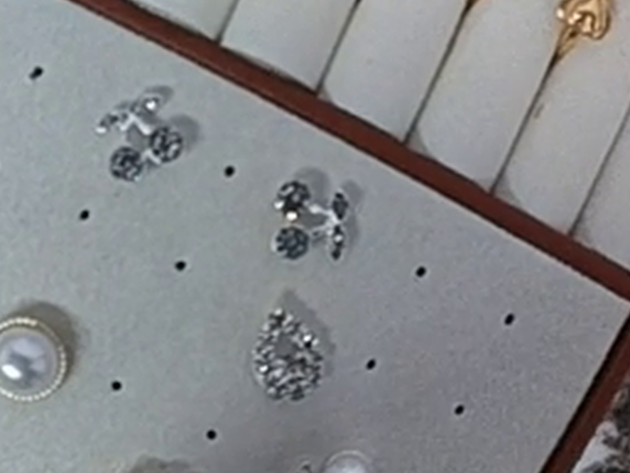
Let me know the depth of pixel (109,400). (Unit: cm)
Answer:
11.0 centimeters.
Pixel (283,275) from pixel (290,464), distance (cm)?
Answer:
2.6 centimeters.
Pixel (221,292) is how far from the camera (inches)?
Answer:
4.3 inches.
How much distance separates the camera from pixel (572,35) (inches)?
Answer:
4.5 inches.
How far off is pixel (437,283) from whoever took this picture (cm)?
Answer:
11.3 centimeters.
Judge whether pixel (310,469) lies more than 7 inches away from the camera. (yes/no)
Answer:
No.
